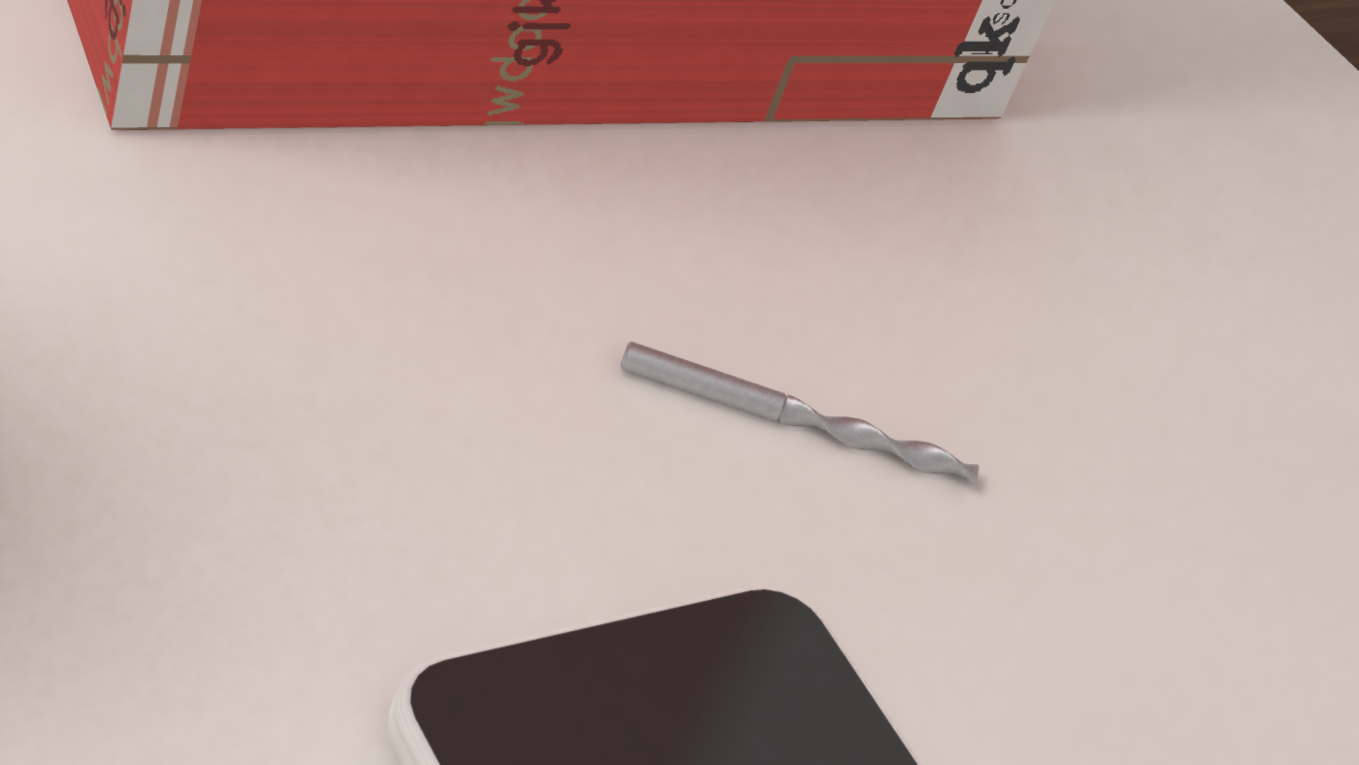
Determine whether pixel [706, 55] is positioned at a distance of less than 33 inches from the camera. yes
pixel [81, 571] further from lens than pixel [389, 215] no
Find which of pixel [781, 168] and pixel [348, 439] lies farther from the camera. pixel [781, 168]
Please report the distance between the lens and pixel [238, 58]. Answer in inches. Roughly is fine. 18 inches
